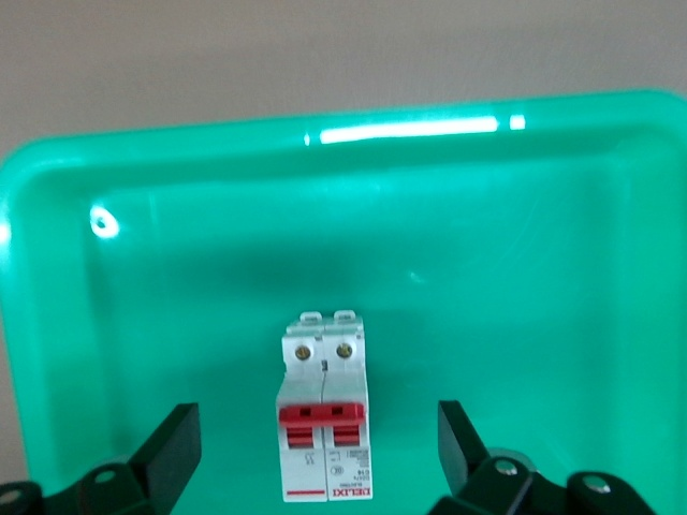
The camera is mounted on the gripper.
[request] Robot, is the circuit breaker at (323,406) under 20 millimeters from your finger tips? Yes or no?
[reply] Yes.
